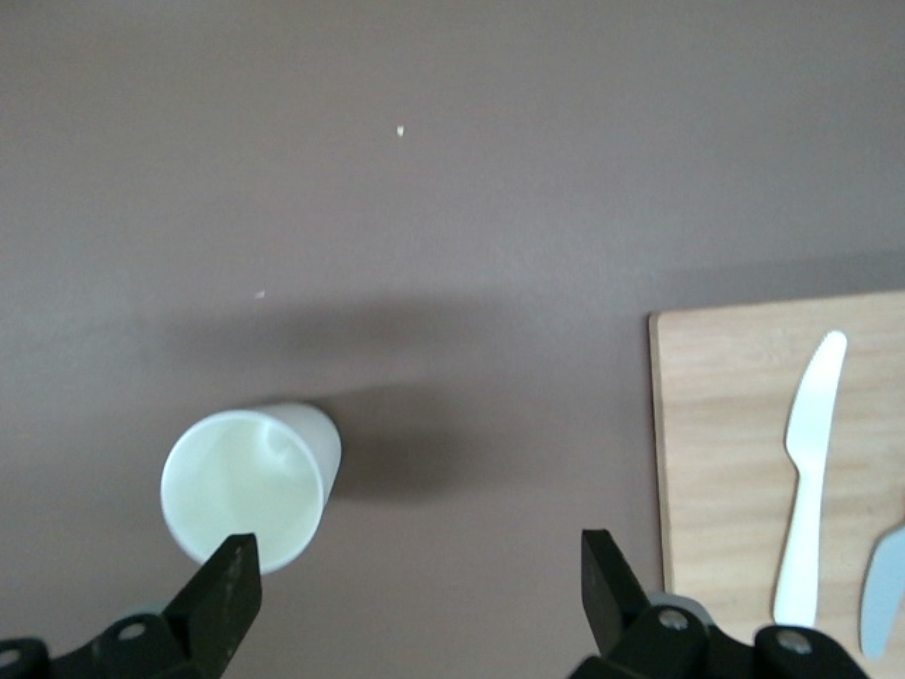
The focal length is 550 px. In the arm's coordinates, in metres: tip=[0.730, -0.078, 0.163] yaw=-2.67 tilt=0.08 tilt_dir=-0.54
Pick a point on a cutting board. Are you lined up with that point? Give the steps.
Cutting board: at (730, 364)
Going straight down, the gripper lands at: (446, 428)
Gap right in the image ≈ 0.160 m
Gap up in the image ≈ 0.039 m
Image right, in the arm's axes = (cos(yaw), sin(yaw)) = (cos(-2.67), sin(-2.67)) = (-0.891, -0.454)
Image up, in the arm's axes = (-sin(yaw), cos(yaw)) = (0.454, -0.891)
Move = gap right · image right + gap up · image up = 0.160 · (-0.891, -0.454) + 0.039 · (0.454, -0.891) = (-0.125, -0.107) m
Goal = tip + move = (0.730, -0.078) + (-0.125, -0.107) = (0.605, -0.185) m
Length of the move = √((-0.125)² + (-0.107)²) = 0.165 m
Lined up (within 0.02 m)? 0.165 ≥ 0.02, so no
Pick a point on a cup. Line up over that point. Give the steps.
Cup: at (252, 470)
Going straight down, the gripper lands at: (446, 428)
Gap right in the image ≈ -0.113 m
Gap up in the image ≈ -0.022 m
Image right, in the arm's axes = (cos(yaw), sin(yaw)) = (cos(-2.67), sin(-2.67)) = (-0.891, -0.454)
Image up, in the arm's axes = (-sin(yaw), cos(yaw)) = (0.454, -0.891)
Move = gap right · image right + gap up · image up = -0.113 · (-0.891, -0.454) + (-0.022) · (0.454, -0.891) = (0.091, 0.071) m
Goal = tip + move = (0.730, -0.078) + (0.091, 0.071) = (0.821, -0.007) m
Length of the move = √(0.091² + 0.071²) = 0.115 m
Lined up to begin with (within 0.02 m)? 0.115 ≥ 0.02, so no
